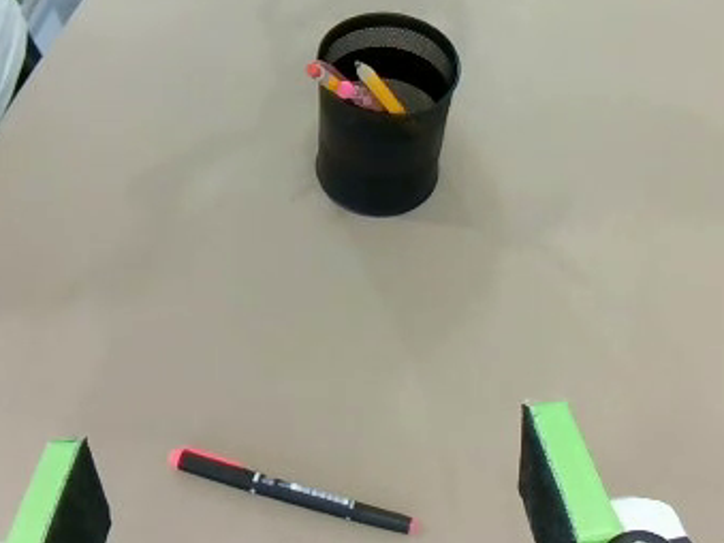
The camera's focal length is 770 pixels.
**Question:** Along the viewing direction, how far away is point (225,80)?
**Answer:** 21.7 inches

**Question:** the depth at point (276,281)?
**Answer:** 18.6 inches

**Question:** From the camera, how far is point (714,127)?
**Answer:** 21.7 inches

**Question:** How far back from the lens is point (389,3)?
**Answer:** 23.6 inches

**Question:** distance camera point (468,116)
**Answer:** 21.4 inches

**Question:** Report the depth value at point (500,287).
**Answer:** 18.8 inches

